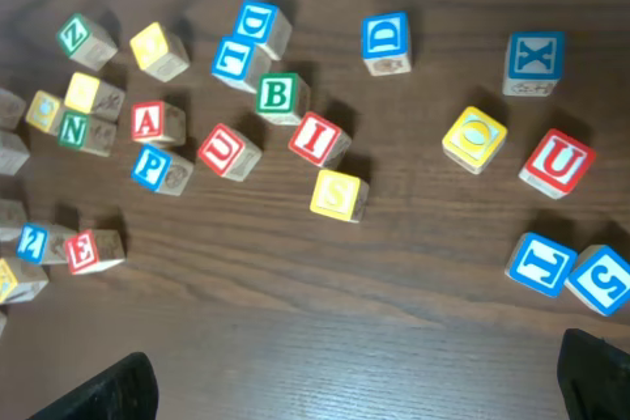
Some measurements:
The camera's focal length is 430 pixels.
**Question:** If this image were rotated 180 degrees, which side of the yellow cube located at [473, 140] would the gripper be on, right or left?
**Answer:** right

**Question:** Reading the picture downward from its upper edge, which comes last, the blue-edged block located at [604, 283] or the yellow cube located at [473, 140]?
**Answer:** the blue-edged block

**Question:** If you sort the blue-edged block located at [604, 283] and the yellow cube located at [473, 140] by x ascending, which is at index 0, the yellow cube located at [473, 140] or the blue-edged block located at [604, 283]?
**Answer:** the yellow cube

